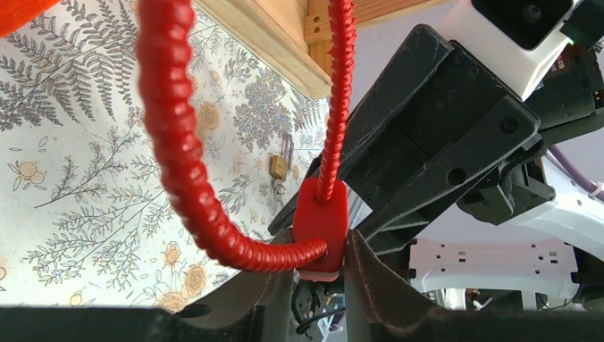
Seen from the camera, point <176, 259> lies further off than point <178, 104> by about 11.7 in.
Of the two, point <478, 19> and point <239, 117>, the farther is point <239, 117>.
Taking point <288, 250> as the reference, point <4, 12> is farther away by 6.1 in.
The scene depth at point <322, 306> is 22.5 in.
Straight-line distance, point <478, 19> to point <4, 12>: 11.2 in.
distance from point <176, 259> to point <288, 250> is roughly 11.1 in
The real-world distance between point <239, 117> and point <322, 306> is approximately 12.1 in.
